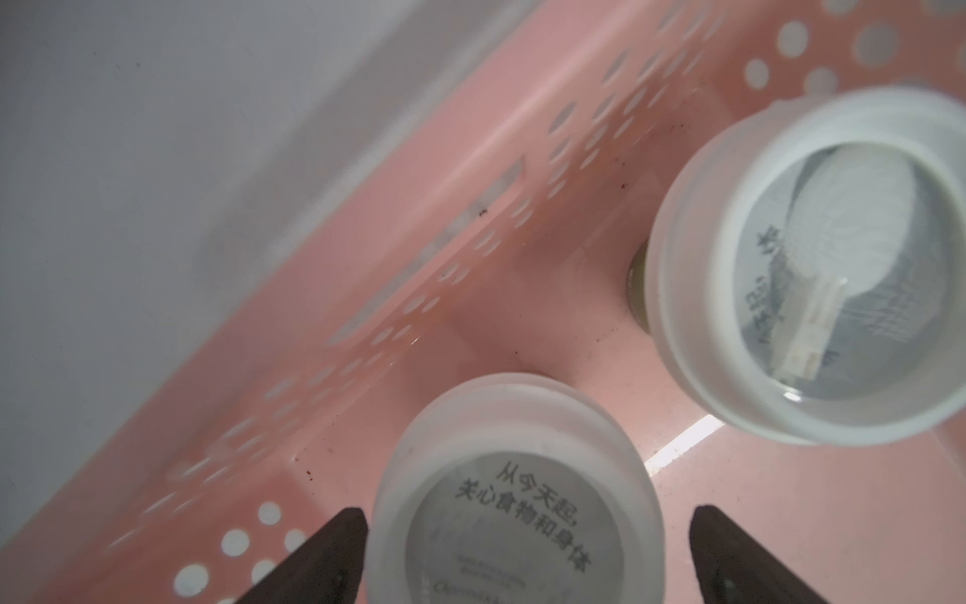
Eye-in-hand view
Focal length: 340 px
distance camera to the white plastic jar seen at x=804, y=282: 7 cm.
